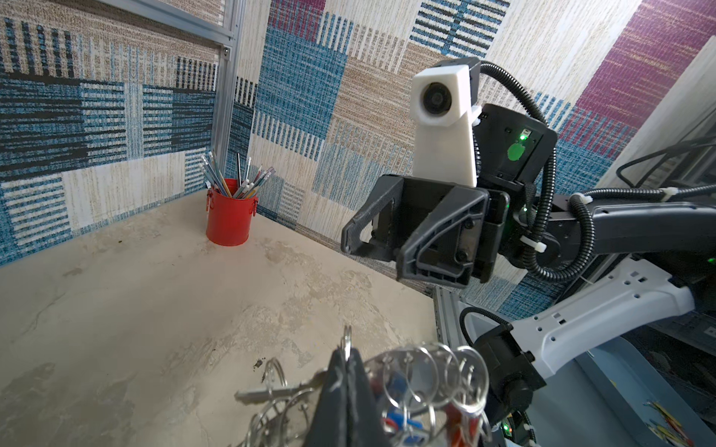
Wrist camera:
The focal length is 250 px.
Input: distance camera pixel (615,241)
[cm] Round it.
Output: 29 centimetres
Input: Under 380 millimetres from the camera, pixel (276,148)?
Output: no
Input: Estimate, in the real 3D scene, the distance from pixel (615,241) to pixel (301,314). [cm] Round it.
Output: 46 centimetres
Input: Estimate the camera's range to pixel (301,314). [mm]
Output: 487 millimetres
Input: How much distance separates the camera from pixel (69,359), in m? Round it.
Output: 0.30 metres
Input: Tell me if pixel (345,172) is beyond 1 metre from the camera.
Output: no
